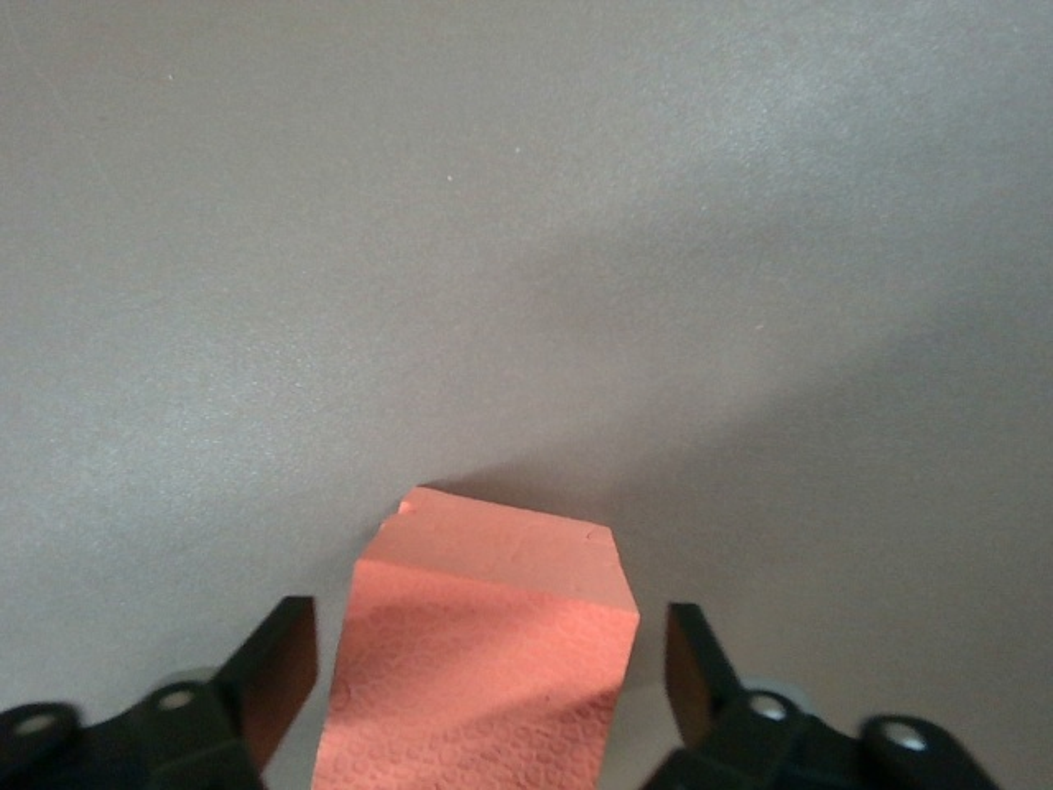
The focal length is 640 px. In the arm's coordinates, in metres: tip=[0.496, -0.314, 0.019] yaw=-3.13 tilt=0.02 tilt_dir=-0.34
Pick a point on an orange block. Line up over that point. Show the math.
Orange block: at (487, 660)
Where the gripper would land: (491, 643)
Offset right in the image ≈ 0.003 m
Offset up in the image ≈ 0.013 m (measured parallel to the ground, though from here the point appears below the landing spot)
Image right, in the arm's axes = (cos(yaw), sin(yaw)) = (cos(-3.13), sin(-3.13)) = (-1.000, -0.012)
Image up, in the arm's axes = (-sin(yaw), cos(yaw)) = (0.012, -1.000)
Move = offset right · image right + offset up · image up = 0.003 · (-1.000, -0.012) + 0.013 · (0.012, -1.000) = (-0.003, -0.013) m
New position = tip + move = (0.496, -0.314) + (-0.003, -0.013) = (0.493, -0.327) m
Length of the move = √((-0.003)² + (-0.013)²) = 0.013 m
Lined up to begin with (within 0.02 m)? 0.013 < 0.02, so yes
